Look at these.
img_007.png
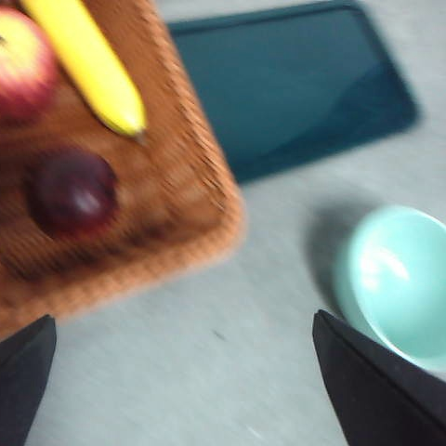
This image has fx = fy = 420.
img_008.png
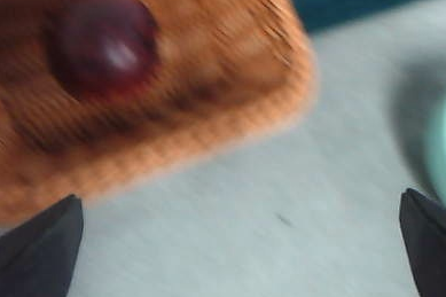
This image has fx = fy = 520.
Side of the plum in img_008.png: left.
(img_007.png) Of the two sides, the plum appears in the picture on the left.
